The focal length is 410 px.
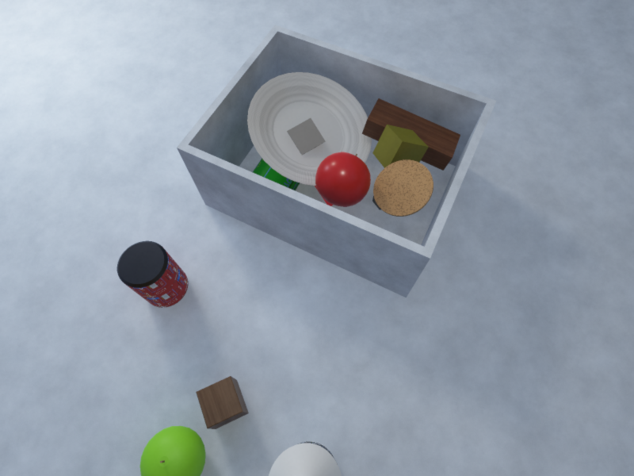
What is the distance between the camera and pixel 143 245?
61.4 cm

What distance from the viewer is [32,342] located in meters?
0.663

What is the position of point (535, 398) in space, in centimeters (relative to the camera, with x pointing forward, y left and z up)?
(61.9, -32.8, -24.1)

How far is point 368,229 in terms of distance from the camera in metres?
0.554

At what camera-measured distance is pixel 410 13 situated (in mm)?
992

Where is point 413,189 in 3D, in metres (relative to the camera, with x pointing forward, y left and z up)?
(0.610, -0.142, 0.072)

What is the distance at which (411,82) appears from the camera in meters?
0.680

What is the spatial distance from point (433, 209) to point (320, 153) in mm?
235

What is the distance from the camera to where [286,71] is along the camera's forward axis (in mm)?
796

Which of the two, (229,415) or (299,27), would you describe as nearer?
(229,415)

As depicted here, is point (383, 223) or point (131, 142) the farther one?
point (131, 142)

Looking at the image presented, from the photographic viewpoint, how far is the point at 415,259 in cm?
55.5

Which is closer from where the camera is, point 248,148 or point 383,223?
point 383,223

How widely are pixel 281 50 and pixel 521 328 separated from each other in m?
0.635

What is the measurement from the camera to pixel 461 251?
0.724 metres

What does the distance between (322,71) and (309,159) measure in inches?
7.32

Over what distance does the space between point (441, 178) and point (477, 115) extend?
0.471ft
